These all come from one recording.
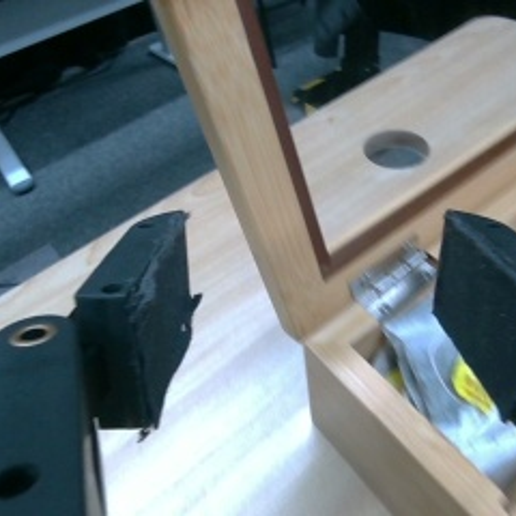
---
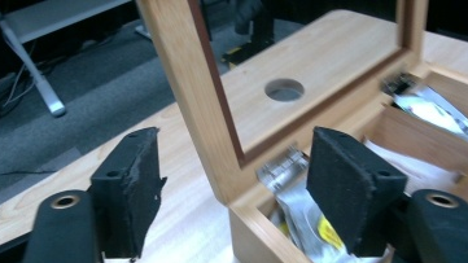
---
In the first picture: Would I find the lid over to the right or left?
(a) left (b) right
b
